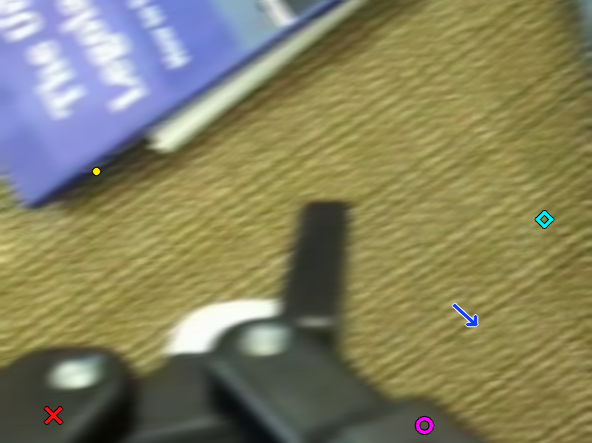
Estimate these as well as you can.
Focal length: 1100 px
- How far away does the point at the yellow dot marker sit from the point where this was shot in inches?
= 14.5
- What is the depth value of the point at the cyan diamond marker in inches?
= 13.4
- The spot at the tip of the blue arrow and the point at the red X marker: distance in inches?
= 9.8
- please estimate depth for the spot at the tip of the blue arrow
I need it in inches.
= 13.5
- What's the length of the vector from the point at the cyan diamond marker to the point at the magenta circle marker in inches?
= 9.9
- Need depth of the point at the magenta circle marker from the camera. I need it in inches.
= 3.8
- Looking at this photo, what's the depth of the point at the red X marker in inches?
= 4.2
